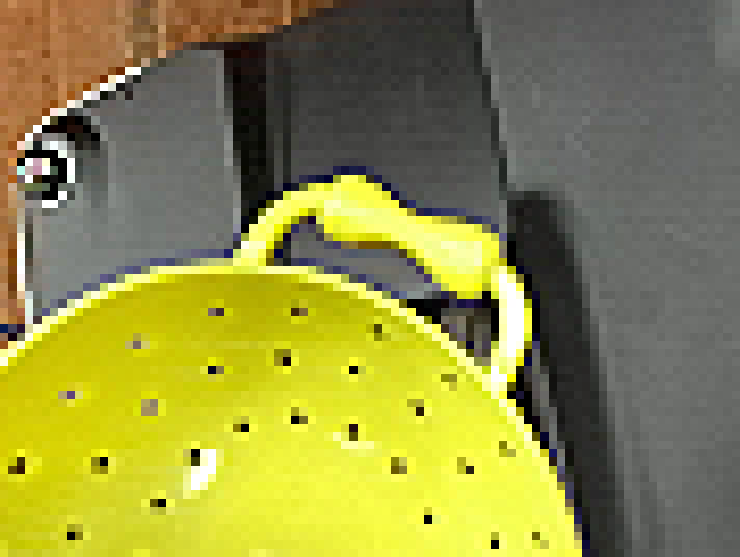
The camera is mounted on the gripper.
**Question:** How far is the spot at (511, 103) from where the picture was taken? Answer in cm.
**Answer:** 43.0 cm

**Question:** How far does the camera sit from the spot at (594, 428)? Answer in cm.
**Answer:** 38.7 cm

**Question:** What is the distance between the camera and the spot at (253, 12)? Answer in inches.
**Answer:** 33.9 in

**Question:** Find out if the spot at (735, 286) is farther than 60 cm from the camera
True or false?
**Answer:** False

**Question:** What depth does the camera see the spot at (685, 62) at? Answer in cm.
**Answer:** 38.5 cm

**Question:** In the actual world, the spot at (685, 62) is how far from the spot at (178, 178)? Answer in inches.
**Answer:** 14.2 in

